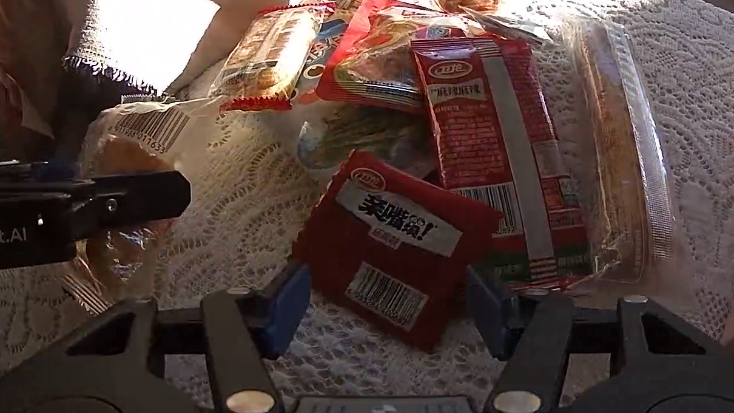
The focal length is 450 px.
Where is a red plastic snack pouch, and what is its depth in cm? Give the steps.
Pixel: (389, 242)
Opposite edges: (355, 311), (427, 183)
Apparent span = √((427 - 355)² + (311 - 183)²) = 147 px
True span ≈ 5.9 cm
Distance from the camera = focal length · true span / apparent span = 450 · 5.9 / 147 = 18.1 cm
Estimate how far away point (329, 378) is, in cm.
15.4
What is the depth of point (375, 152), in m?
0.20
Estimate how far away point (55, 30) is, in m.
0.30
